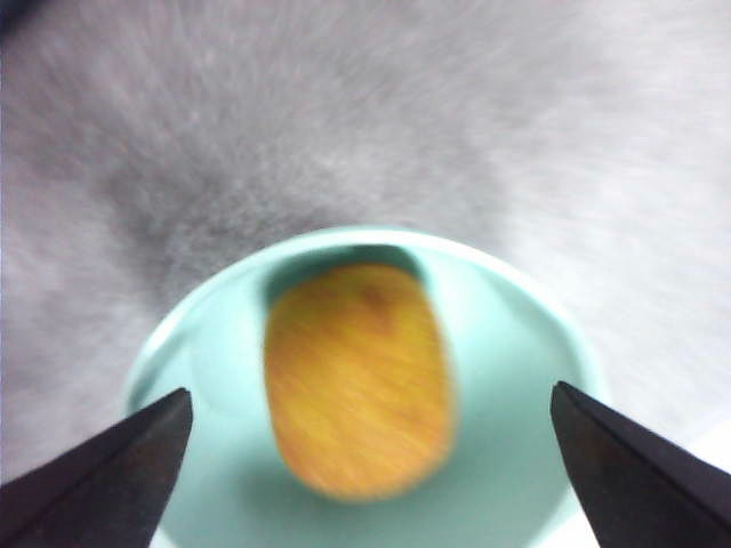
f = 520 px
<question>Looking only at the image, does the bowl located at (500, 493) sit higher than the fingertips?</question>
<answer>No.</answer>
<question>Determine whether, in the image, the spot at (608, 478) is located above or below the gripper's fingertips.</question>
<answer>In the image, the spot at (608, 478) is below the gripper's fingertips.</answer>
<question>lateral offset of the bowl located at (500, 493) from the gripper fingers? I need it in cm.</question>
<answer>Looks like 3.9 cm to the right.</answer>
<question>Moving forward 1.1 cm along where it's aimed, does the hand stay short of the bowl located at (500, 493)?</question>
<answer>Yes</answer>
